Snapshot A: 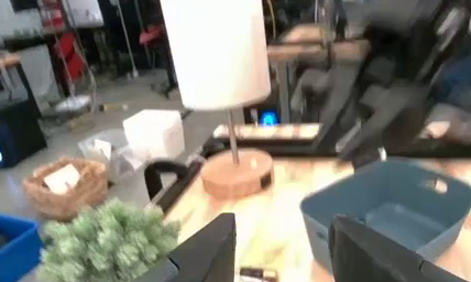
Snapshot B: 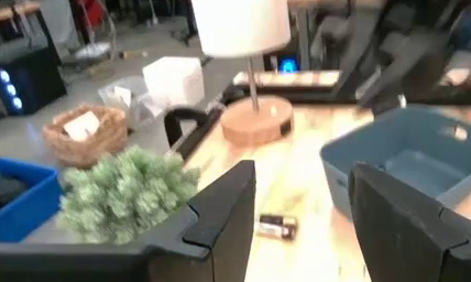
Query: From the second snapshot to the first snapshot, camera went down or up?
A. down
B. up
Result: B.
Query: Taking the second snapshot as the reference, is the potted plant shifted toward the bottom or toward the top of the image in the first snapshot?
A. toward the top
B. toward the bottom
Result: B.
